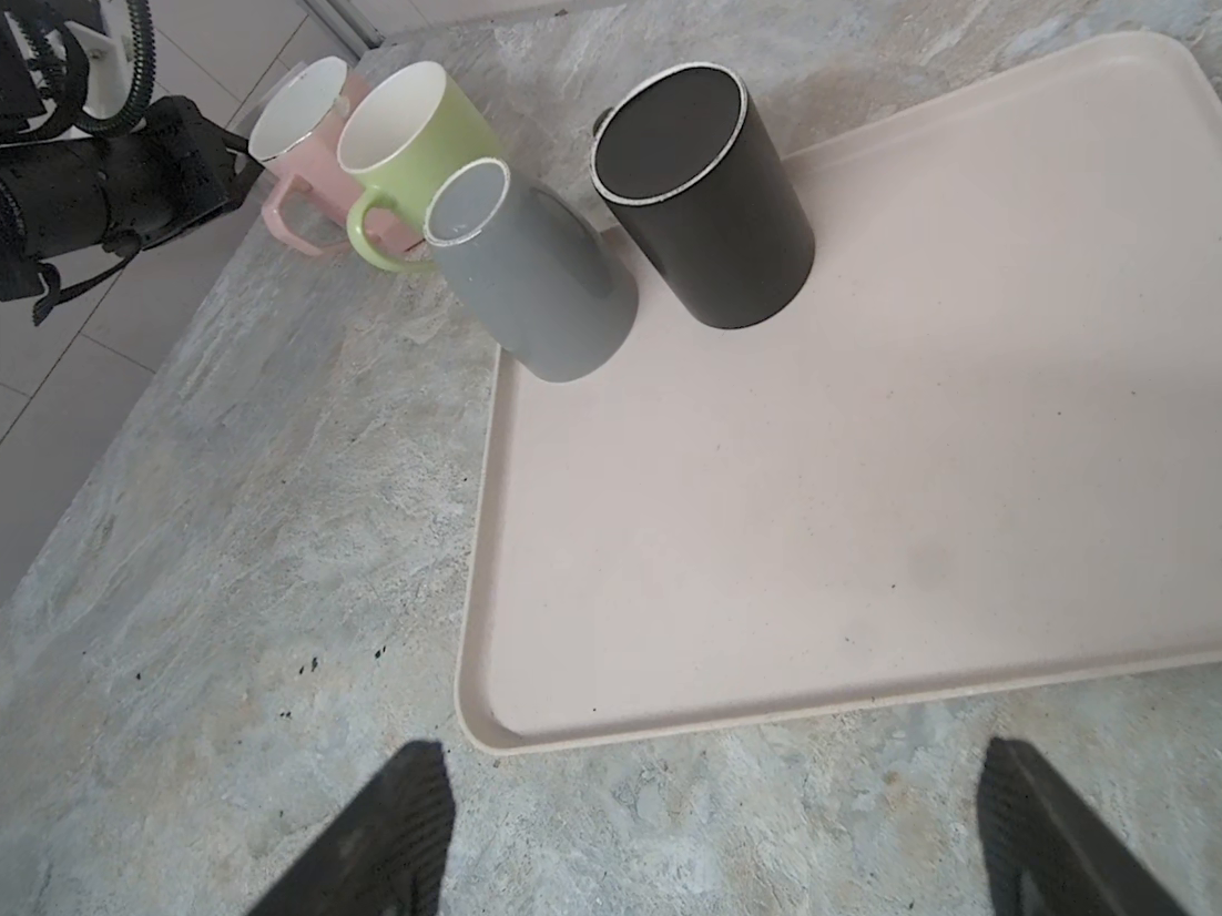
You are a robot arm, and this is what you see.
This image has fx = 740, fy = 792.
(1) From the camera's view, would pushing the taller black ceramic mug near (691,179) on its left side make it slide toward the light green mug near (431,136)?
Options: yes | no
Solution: no
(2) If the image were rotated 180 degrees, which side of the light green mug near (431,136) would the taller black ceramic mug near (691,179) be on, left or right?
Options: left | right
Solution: left
